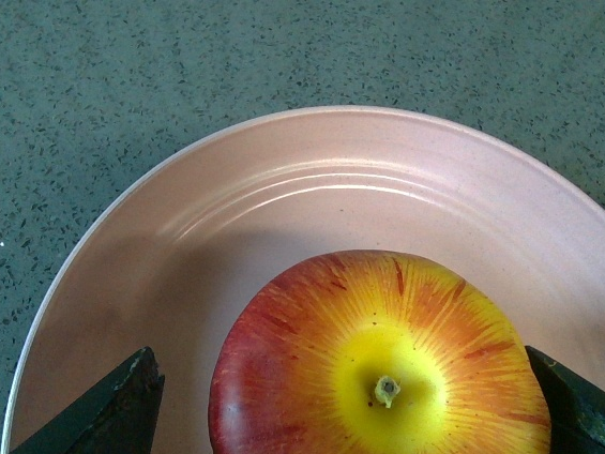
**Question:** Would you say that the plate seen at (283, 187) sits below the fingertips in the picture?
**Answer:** no

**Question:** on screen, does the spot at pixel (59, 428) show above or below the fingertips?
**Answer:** below

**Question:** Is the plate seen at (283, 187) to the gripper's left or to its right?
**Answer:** left

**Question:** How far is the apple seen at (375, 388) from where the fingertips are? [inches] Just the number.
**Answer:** 1.1

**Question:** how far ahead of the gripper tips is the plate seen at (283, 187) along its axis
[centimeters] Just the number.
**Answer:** 7.2

